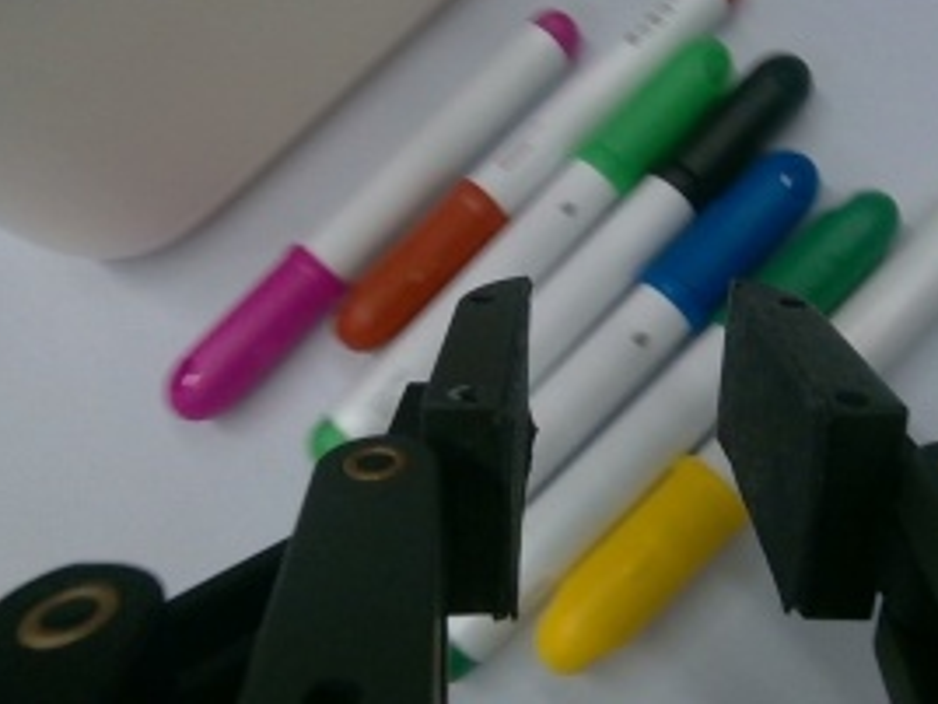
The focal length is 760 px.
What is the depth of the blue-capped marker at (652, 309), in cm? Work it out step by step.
Real size ≈ 1.5 cm
Opposite edges: (630, 287), (680, 337)
Apparent size = √((680 − 630)² + (337 − 287)²) = 71 px
Depth = focal length × real size ÷ apparent size = 760 × 1.5 ÷ 71 = 16.1 cm
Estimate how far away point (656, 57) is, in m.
0.189
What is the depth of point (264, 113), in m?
0.188
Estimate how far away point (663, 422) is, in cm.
15.5
